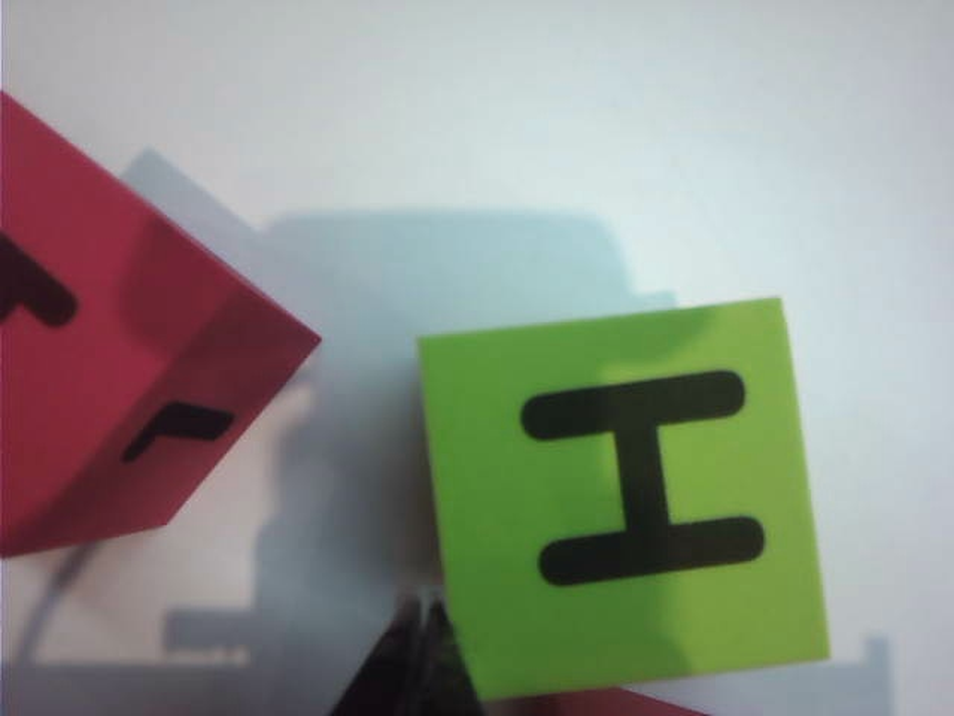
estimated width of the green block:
2.0 in
